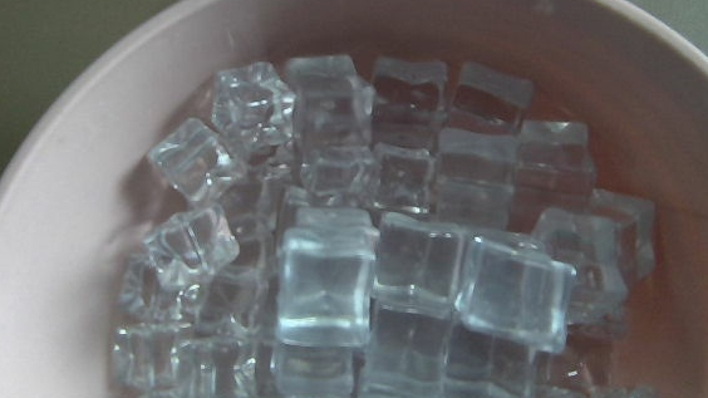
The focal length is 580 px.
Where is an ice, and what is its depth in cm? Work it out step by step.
Location: (192, 157)
Edge pixels: (173, 134), (222, 191)
Size in the image = √((222 - 173)² + (191 - 134)²) = 75 px
Actual size ≈ 2.2 cm
Depth = focal length × actual size / size in the image = 580 × 2.2 / 75 = 17.0 cm
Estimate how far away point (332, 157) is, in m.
0.174
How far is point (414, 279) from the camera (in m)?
0.166
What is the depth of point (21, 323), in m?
0.144
